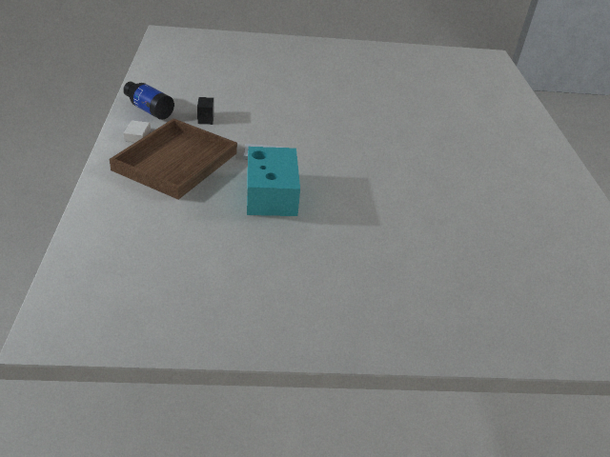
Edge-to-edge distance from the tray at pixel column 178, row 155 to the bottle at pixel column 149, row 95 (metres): 0.040
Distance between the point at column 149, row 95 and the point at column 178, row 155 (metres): 0.163
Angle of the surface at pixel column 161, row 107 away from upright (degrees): 1
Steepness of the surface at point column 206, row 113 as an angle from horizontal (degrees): 90
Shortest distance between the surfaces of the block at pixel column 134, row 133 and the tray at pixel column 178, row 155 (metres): 0.012
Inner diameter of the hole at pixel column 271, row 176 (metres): 0.019
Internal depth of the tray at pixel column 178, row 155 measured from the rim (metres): 0.017
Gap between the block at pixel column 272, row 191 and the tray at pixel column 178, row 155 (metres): 0.049
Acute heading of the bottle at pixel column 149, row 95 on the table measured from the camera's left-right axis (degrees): 39
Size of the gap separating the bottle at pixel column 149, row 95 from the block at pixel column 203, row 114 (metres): 0.046
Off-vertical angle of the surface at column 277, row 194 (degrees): 0
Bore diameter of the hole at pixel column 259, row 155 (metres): 0.026
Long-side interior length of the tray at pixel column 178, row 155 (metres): 0.157
